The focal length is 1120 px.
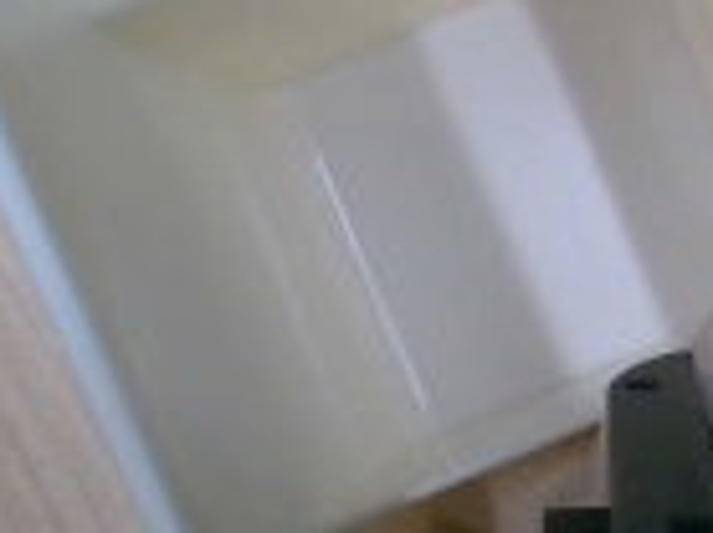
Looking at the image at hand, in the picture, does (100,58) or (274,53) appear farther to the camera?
(274,53)

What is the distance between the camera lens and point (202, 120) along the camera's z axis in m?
0.150

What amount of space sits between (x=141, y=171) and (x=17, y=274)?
0.064 meters

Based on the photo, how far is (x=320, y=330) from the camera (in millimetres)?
161

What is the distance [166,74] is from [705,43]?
0.073m

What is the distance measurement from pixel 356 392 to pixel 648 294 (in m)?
0.045

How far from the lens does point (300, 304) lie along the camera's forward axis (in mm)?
158

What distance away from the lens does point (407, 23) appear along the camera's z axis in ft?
0.531

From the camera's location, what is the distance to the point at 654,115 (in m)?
0.158

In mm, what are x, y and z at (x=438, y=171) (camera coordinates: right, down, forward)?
(12, -14, 165)

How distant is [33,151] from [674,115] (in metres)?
0.093

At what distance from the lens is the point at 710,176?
156mm

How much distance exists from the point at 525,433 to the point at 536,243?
0.091 ft

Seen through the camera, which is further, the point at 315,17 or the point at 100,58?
the point at 315,17

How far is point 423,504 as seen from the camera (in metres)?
0.162

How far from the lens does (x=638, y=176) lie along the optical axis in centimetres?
15.9

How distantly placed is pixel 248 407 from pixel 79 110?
0.033 m

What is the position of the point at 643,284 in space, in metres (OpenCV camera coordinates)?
(0.042, 0.002, 0.158)

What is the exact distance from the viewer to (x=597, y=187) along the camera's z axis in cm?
16.0

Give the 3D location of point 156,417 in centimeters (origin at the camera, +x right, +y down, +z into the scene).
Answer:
(-1.6, 1.3, 9.8)
